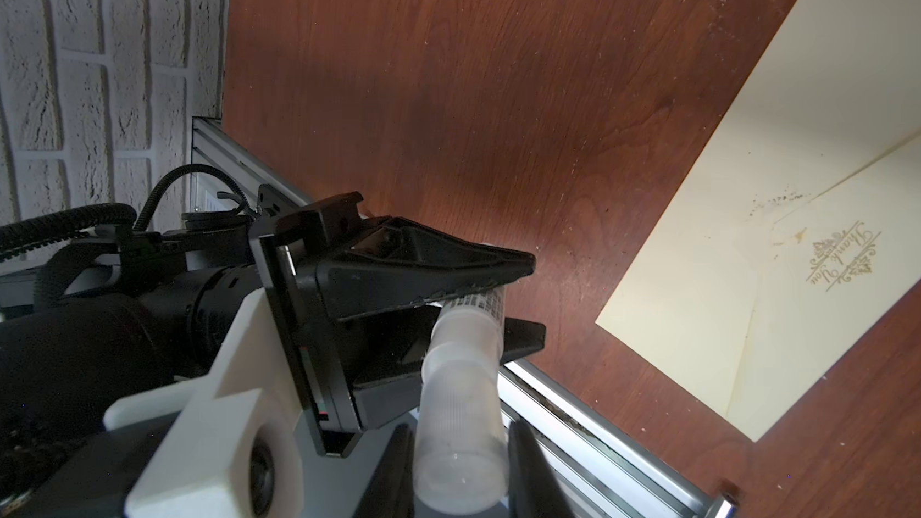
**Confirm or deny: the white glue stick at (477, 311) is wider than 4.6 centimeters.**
no

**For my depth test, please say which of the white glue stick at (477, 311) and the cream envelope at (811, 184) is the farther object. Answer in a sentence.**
In terms of distance to the camera, between the white glue stick at (477, 311) and the cream envelope at (811, 184) the larger belongs to the cream envelope.

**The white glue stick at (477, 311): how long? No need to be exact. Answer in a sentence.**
The maximum extent of the white glue stick at (477, 311) is roughly 6 centimeters.

